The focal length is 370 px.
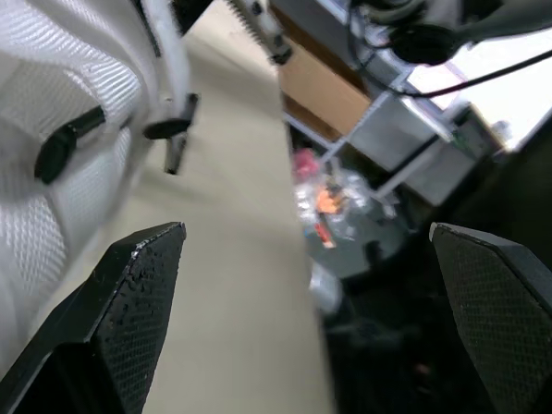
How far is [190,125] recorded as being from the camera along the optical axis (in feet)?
0.418

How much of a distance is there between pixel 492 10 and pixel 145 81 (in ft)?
0.961

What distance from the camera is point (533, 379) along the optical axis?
62 mm

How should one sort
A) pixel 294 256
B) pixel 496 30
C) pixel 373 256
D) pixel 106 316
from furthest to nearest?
pixel 373 256
pixel 496 30
pixel 294 256
pixel 106 316

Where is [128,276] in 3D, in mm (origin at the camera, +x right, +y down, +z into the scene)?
(-27, 13, 67)

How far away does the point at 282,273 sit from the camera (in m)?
0.195

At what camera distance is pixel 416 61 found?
1.127 feet

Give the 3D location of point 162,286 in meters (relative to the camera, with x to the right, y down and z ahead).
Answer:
(-0.026, 0.018, 0.084)

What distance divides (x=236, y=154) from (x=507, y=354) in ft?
0.643

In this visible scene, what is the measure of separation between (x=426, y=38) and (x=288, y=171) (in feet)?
0.607

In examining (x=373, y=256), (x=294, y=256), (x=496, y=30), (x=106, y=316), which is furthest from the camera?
(x=373, y=256)

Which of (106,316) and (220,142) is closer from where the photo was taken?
(106,316)

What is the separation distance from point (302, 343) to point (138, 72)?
0.134 m

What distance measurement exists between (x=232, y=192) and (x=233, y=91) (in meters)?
0.122

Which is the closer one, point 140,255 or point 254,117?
point 140,255

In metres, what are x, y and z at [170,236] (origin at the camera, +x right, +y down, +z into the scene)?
(-0.026, 0.007, 0.090)

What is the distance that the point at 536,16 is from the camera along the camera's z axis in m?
0.258

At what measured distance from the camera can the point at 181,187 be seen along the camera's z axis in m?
0.189

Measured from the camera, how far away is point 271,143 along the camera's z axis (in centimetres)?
27.9

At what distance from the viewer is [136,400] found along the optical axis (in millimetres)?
69

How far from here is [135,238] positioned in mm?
79

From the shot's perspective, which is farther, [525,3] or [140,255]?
[525,3]
